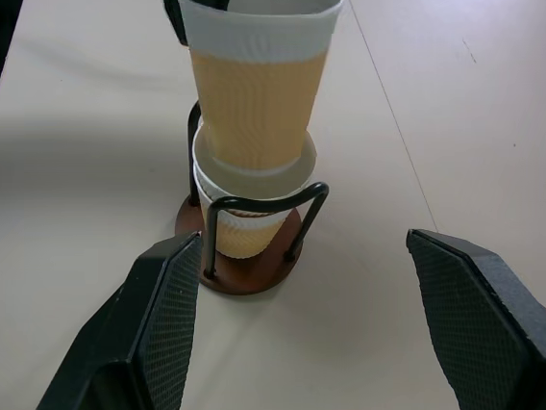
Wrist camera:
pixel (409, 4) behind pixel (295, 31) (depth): 40.7 cm
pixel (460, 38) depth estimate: 52.3 cm
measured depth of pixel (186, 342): 8.5 cm
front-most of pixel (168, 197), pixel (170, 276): pixel (170, 276)
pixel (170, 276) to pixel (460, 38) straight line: 58.2 cm
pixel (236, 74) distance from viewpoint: 14.6 cm
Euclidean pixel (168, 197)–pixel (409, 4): 45.5 cm
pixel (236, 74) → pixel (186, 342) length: 10.2 cm
